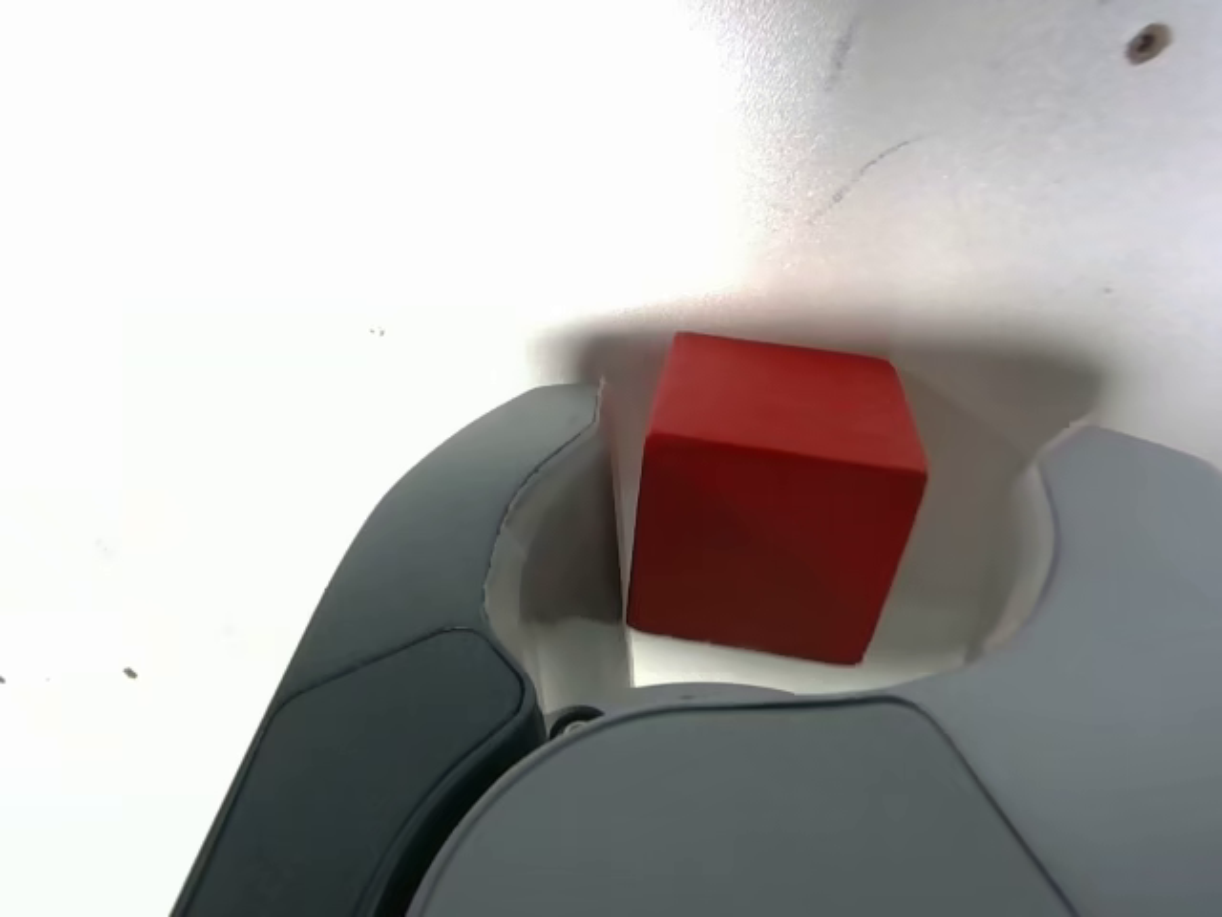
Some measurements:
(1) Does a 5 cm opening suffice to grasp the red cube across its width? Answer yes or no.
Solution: Yes.
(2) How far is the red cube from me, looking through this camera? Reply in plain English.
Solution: 10.5 cm or so.
